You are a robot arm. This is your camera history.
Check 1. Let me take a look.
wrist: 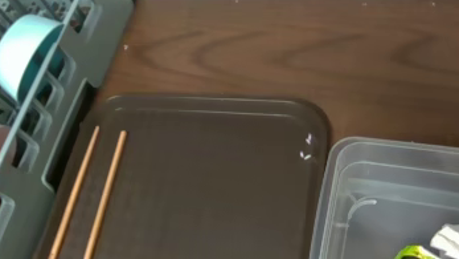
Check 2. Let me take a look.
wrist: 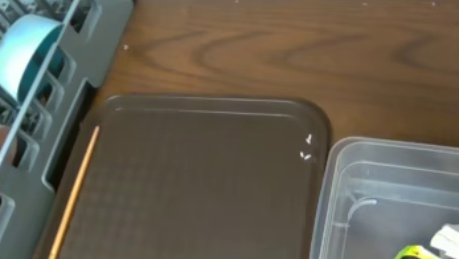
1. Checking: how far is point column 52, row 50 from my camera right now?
48.7 centimeters.
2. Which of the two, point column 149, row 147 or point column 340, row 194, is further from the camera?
Point column 149, row 147.
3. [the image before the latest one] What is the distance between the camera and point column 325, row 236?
39.4 centimeters.
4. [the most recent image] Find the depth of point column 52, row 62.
49.0 centimeters.
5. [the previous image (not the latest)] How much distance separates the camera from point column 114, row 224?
47.3 centimeters.
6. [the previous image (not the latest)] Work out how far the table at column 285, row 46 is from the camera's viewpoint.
54.3 centimeters.
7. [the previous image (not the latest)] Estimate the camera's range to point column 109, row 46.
58.5 centimeters.
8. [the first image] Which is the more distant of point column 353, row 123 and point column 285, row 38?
Point column 285, row 38.
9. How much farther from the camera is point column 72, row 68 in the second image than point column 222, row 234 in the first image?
7.7 centimeters.
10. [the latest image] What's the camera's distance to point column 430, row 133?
45.4 centimeters.
